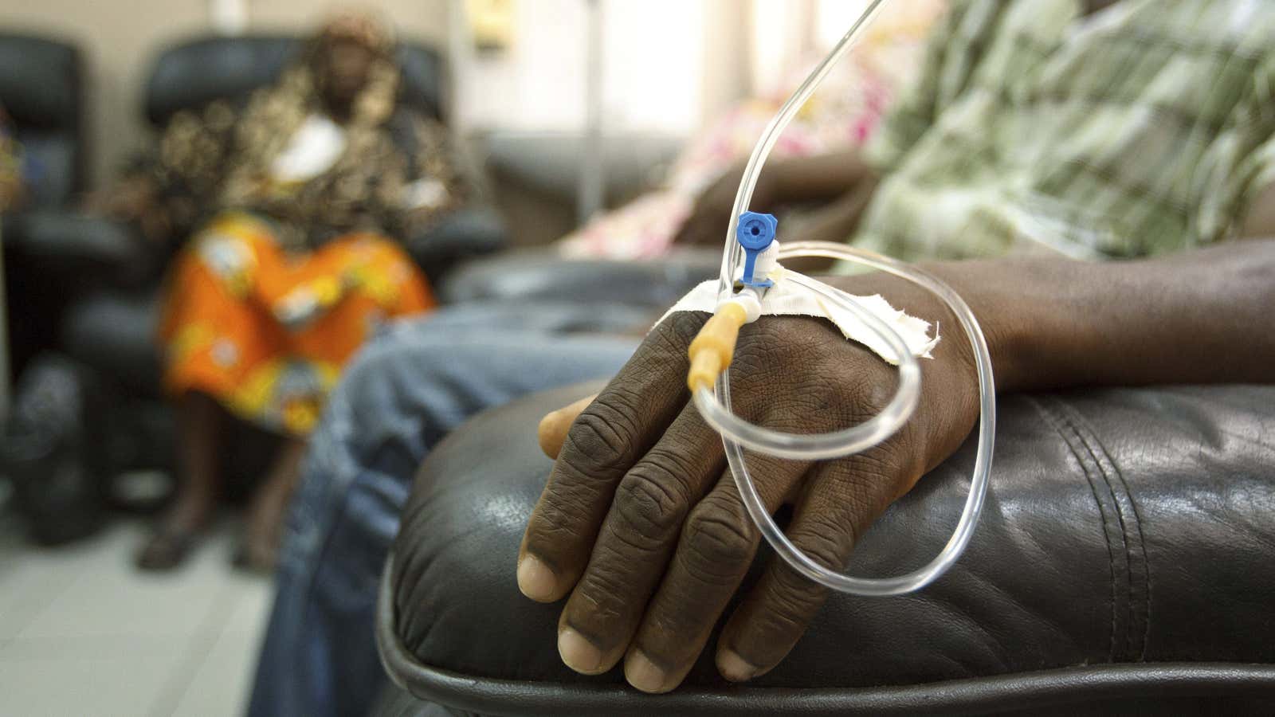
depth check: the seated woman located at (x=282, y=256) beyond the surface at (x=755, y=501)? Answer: yes
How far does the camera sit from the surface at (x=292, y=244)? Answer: 217.7 cm
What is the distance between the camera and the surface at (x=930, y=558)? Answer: 50.0 cm
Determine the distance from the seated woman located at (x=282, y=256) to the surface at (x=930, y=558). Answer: 189.2 cm
